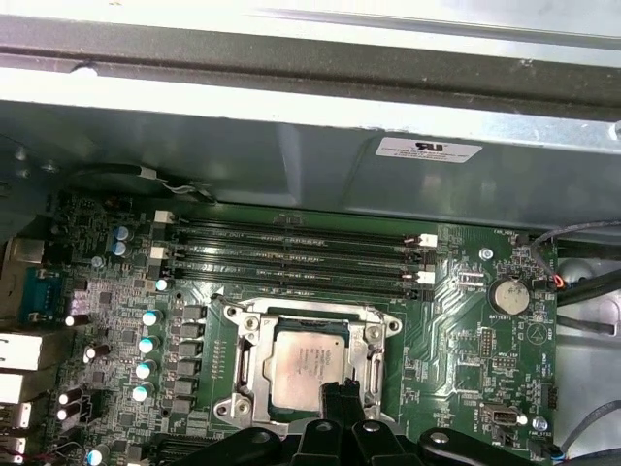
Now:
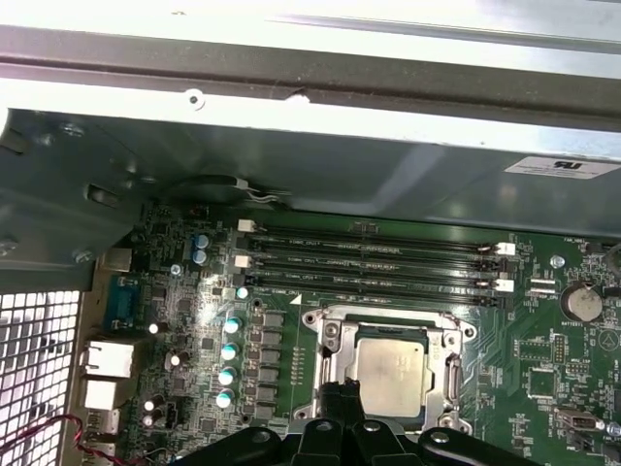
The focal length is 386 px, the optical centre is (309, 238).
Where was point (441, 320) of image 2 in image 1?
[365, 313]
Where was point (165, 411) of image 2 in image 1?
[81, 404]
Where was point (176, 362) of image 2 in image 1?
[91, 355]
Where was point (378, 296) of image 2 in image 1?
[301, 289]
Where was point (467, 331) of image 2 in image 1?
[391, 324]
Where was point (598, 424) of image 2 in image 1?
[519, 419]
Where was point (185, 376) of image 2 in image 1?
[105, 369]
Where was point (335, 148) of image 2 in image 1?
[199, 131]
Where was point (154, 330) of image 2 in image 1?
[71, 322]
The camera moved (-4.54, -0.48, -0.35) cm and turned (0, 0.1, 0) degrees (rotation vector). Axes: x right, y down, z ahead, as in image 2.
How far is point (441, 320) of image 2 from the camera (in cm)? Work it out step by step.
Same point in image 1: (365, 313)
Lens distortion: small
With the camera's turn undone = (365, 313) rotated by (0, -0.1, 0) degrees = (364, 313)
Parallax in x = 364 - 441 = -77 px
Pixels from centre = 364 - 309 = 55 px
Depth = (focal length * move right - pixels from centre * move ahead) / parallax = (386 * (-4.54) - 55 * (-0.35)) / (-77) = (-1752.44 - (-19.25)) / (-77) = -1733.19 / (-77) = 22.5 cm
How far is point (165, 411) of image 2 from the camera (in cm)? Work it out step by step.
Same point in image 1: (81, 404)
Lens distortion: small
With the camera's turn undone = (81, 404) rotated by (0, -0.1, 0) degrees = (80, 404)
Parallax in x = 80 - 165 = -85 px
Pixels from centre = 80 - 309 = -229 px
Depth = (focal length * move right - pixels from centre * move ahead) / parallax = (386 * (-4.54) - (-229) * (-0.35)) / (-85) = (-1752.44 - 80.15) / (-85) = -1832.59 / (-85) = 21.6 cm
